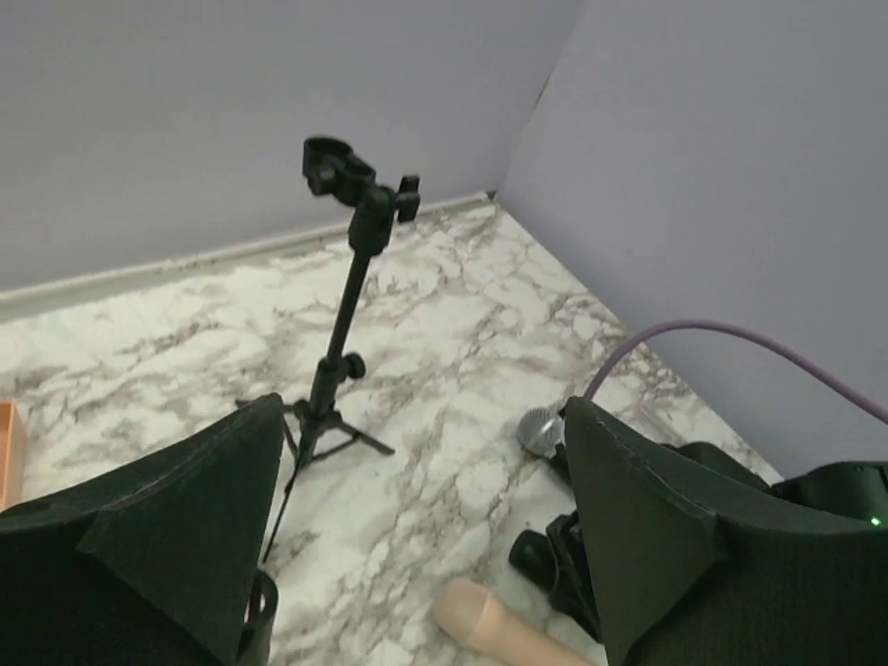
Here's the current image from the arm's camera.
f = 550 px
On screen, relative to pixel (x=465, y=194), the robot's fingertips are lower.
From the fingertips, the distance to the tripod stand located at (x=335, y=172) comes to 0.197 metres.
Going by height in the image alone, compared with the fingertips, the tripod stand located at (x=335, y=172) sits higher.
